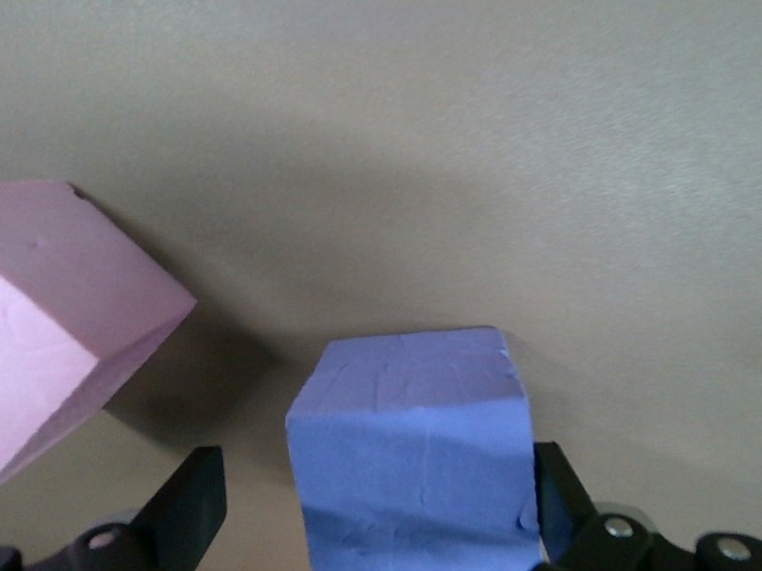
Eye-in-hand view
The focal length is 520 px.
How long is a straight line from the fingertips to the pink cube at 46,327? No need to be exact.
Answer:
Distance from the claw tips to the pink cube at 46,327 is estimated at 0.10m.
